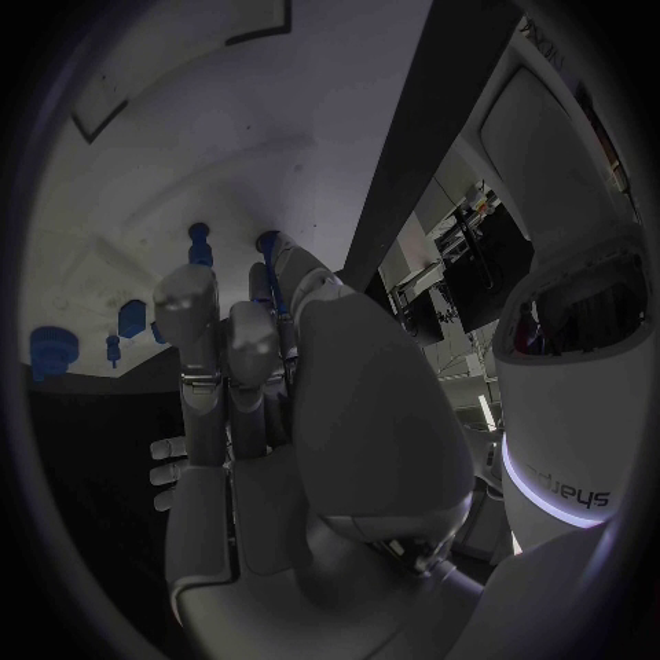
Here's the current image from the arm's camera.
closer one (point (402, 277), point (186, 179)): point (186, 179)
camera-to-point (266, 200) distance: 9.5 cm
point (473, 370) depth from viewpoint: 246.4 cm
point (266, 200)–point (402, 277) distance: 133.8 cm
viewer distance to point (433, 158): 11.7 cm
point (230, 206) z distance from camera: 8.6 cm
